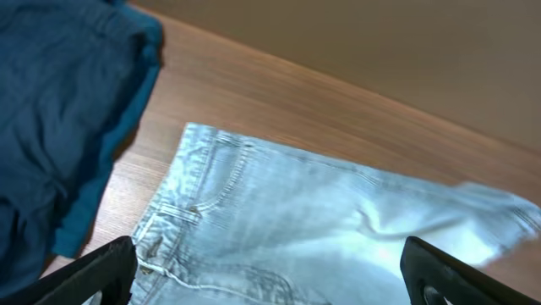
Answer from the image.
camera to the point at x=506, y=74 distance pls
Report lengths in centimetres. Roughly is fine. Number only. 35
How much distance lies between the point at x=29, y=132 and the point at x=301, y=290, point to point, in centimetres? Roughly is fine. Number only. 37
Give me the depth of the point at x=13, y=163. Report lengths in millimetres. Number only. 298
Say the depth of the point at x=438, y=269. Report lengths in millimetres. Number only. 75
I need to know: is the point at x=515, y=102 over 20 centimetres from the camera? yes
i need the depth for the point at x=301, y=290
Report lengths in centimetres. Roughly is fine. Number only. 33
